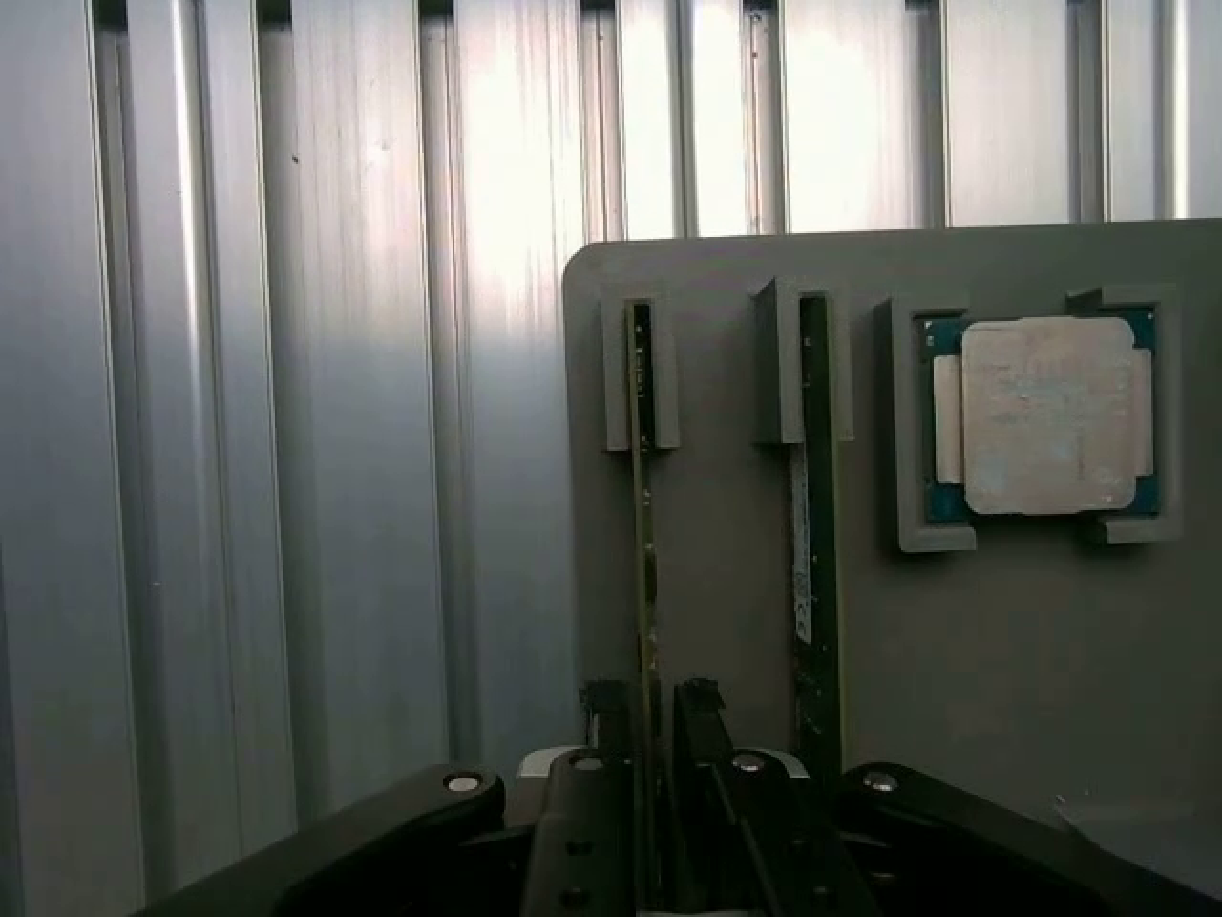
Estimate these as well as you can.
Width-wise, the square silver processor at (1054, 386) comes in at 40 millimetres.
